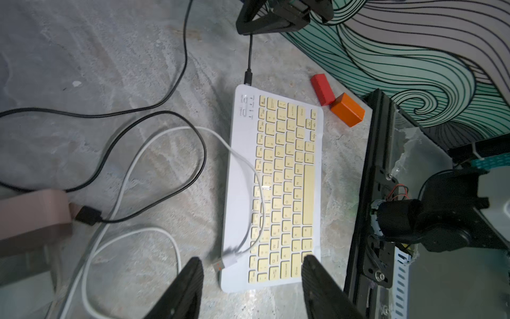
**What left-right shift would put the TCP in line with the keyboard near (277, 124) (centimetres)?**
3.8 centimetres right or so.

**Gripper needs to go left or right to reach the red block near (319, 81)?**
right

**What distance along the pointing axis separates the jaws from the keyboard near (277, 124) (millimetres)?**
Close to 197 millimetres.

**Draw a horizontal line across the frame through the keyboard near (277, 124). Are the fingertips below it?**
Yes.

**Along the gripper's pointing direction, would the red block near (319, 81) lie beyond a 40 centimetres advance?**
No

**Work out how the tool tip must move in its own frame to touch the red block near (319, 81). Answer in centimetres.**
It's 13.8 centimetres right, 6.2 centimetres up and 32.9 centimetres forward.

